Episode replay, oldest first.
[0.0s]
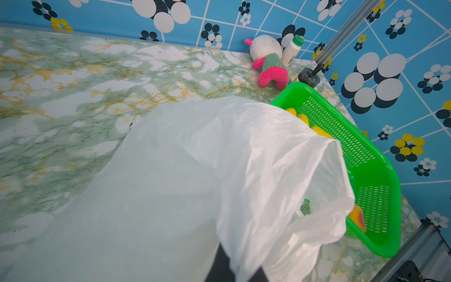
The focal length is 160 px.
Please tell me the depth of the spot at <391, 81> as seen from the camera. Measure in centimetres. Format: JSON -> {"value_cm": 58.4}
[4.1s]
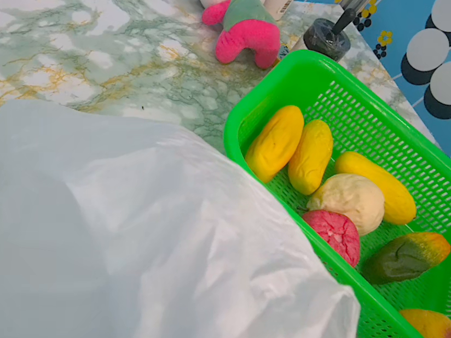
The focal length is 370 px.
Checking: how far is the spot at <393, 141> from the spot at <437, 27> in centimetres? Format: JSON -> {"value_cm": 36.8}
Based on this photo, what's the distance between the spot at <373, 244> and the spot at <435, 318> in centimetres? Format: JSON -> {"value_cm": 11.3}
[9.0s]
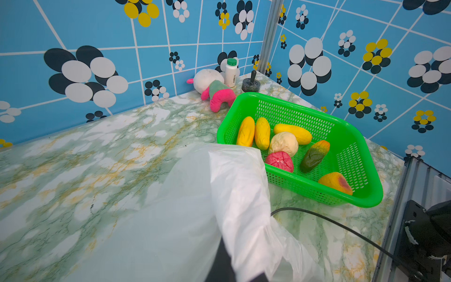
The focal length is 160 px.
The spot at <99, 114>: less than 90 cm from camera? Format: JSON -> {"value": true}
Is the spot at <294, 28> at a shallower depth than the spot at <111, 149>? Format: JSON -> {"value": false}
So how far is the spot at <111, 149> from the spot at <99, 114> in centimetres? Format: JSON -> {"value_cm": 16.2}
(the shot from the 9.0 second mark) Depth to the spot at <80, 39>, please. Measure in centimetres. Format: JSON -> {"value_cm": 38.2}
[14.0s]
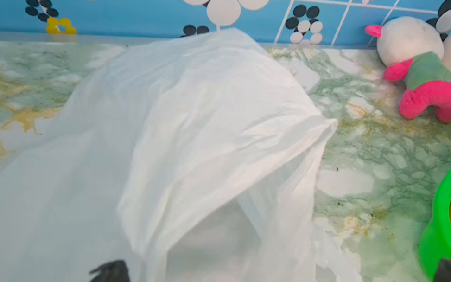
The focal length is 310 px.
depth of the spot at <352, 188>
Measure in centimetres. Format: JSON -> {"value_cm": 39.5}
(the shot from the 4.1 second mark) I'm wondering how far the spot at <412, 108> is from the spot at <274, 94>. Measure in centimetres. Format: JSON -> {"value_cm": 39.7}
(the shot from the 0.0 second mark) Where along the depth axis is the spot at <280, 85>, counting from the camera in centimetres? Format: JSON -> {"value_cm": 54.2}
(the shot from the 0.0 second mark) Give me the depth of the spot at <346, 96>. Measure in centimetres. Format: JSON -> {"value_cm": 71.8}
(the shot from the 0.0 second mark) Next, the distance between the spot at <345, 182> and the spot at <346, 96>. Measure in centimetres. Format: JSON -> {"value_cm": 75.6}
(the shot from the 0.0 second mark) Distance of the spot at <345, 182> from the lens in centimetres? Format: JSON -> {"value_cm": 11.6}
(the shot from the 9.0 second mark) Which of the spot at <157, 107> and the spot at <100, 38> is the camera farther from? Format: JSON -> {"value": "spot at <157, 107>"}
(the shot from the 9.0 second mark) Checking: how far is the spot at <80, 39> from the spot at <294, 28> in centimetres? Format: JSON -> {"value_cm": 74.6}
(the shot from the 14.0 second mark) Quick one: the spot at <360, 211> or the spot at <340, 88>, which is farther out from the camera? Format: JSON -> {"value": "spot at <340, 88>"}
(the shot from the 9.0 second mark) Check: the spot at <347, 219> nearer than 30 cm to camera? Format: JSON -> {"value": false}
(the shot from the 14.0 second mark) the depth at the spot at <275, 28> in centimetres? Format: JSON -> {"value_cm": 52.6}
